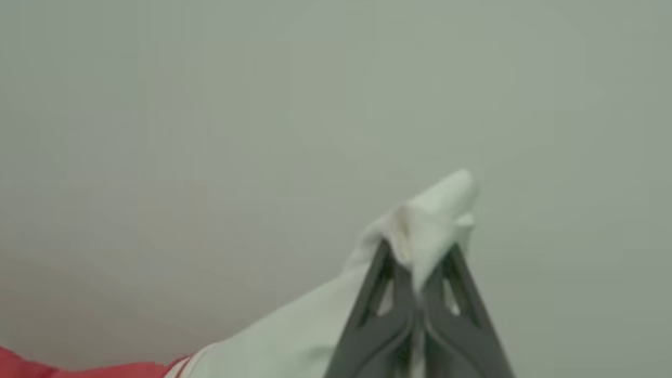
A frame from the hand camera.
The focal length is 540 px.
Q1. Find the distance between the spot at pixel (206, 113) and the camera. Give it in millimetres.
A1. 309mm.

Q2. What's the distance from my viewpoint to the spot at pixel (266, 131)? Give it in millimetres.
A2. 304mm.

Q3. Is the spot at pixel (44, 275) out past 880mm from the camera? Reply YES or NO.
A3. NO.

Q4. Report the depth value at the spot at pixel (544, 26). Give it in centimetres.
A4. 25.7cm.

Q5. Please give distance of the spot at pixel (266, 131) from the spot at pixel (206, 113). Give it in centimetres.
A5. 3.5cm.

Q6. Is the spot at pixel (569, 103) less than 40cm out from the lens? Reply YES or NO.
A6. YES.

